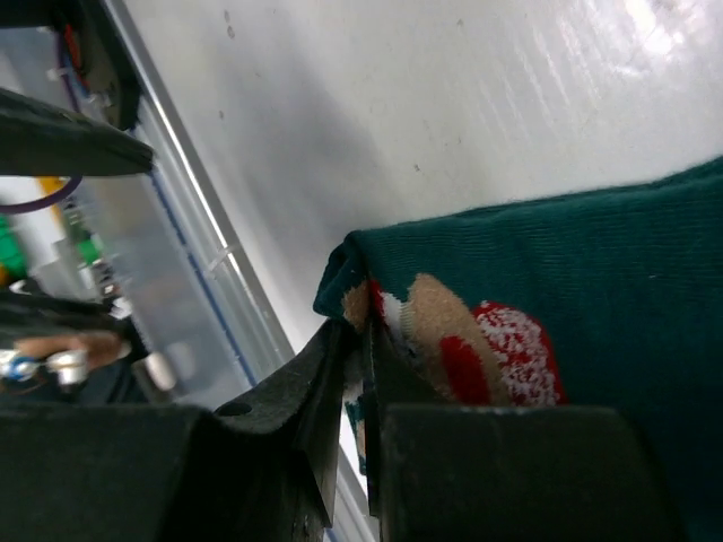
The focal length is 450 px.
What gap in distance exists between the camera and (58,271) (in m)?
0.84

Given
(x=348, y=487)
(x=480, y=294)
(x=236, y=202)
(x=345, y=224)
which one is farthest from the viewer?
(x=236, y=202)

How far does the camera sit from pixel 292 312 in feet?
0.70

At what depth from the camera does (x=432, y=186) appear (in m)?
0.11

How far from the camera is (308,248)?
6.90 inches

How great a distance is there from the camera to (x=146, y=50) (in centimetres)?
22.8

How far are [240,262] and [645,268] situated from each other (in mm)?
203

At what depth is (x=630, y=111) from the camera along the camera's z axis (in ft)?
0.23

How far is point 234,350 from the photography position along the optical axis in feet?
0.96

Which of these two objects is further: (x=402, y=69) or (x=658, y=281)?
(x=402, y=69)

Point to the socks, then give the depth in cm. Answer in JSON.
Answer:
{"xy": [588, 271], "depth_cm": 8.0}

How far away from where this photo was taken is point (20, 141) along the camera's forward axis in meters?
0.08

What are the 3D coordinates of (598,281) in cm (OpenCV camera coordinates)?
(4.1, 0.2, 7.9)

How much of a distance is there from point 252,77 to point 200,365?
308 mm

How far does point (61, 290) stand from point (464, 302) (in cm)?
95.0

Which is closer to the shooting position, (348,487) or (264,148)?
(348,487)

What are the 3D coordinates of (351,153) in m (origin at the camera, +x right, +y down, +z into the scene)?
(-0.006, -0.034, 0.131)
